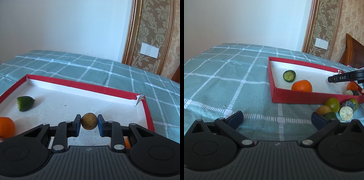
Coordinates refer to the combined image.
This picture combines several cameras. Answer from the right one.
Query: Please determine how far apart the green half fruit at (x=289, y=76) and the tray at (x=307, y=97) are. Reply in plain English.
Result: The segment joining the green half fruit at (x=289, y=76) and the tray at (x=307, y=97) has a length of 0.088 meters.
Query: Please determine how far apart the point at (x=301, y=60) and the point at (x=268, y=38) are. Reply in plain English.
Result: The segment joining the point at (x=301, y=60) and the point at (x=268, y=38) has a length of 0.475 meters.
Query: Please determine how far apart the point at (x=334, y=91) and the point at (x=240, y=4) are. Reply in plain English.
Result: The segment joining the point at (x=334, y=91) and the point at (x=240, y=4) has a length of 0.880 meters.
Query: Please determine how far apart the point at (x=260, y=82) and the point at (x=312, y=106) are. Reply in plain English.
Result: The segment joining the point at (x=260, y=82) and the point at (x=312, y=106) has a length of 0.135 meters.
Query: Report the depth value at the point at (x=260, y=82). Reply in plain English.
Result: Seen from the camera, the point at (x=260, y=82) lies at a depth of 0.255 meters.
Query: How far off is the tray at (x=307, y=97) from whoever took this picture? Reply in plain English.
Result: The distance between the lens and the tray at (x=307, y=97) is 0.193 meters.
